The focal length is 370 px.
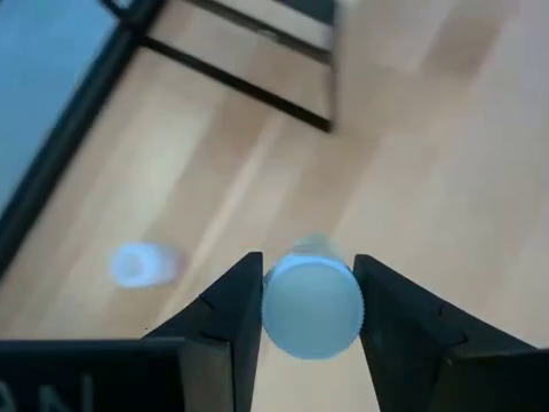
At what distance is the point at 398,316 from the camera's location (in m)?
0.071

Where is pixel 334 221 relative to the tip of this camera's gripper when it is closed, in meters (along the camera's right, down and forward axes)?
(0.039, -0.007, 0.201)

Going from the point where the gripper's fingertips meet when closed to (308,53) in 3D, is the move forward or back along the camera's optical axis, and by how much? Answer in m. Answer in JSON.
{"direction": "forward", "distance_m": 0.075}

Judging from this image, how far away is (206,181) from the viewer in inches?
12.93

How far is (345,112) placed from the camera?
0.322m

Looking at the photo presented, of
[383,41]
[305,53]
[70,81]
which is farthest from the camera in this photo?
[70,81]

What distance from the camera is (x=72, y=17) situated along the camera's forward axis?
4.371 feet

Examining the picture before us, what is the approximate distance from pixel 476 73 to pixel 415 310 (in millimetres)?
315

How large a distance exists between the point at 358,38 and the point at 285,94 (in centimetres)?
8.3

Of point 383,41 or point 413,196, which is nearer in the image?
point 413,196

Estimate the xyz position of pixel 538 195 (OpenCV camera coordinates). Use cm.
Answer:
(21.3, -0.9, 29.4)

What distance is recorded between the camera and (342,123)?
0.321 m

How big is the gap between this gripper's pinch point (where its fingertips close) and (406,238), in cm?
21.5

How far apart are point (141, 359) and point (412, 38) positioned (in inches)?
14.10

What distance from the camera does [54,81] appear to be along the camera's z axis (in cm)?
130.5

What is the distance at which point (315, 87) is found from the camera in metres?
0.328

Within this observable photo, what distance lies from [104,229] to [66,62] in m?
1.252

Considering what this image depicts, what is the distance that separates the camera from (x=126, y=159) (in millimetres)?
340

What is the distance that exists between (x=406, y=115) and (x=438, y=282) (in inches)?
5.59

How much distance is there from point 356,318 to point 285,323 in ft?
0.058

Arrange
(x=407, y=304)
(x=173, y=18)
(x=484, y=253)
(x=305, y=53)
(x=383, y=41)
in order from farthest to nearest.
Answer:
(x=173, y=18) > (x=383, y=41) > (x=484, y=253) > (x=305, y=53) > (x=407, y=304)

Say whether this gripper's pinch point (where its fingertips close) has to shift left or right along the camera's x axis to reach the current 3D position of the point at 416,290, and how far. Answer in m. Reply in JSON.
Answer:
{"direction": "right", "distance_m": 0.019}

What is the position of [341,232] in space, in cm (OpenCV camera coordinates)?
(5.6, 2.2, 30.9)

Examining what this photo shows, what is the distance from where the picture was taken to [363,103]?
32.1 centimetres

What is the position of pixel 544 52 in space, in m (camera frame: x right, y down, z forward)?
(0.230, -0.131, 0.309)

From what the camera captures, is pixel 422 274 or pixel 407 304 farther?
pixel 422 274

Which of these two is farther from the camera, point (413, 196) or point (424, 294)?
point (413, 196)
